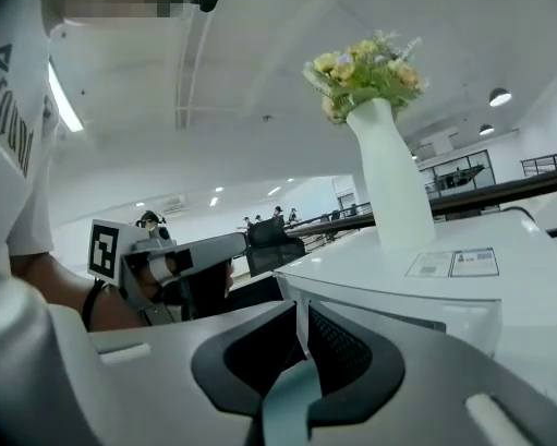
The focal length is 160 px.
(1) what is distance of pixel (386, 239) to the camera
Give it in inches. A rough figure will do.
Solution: 9 inches.
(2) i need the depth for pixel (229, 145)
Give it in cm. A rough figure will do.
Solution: 312 centimetres.
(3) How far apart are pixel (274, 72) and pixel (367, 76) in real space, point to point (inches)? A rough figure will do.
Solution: 114 inches.
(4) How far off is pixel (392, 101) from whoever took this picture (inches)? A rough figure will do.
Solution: 7 inches.
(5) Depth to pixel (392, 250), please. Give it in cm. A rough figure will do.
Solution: 21 centimetres.
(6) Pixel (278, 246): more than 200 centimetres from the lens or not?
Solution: No.
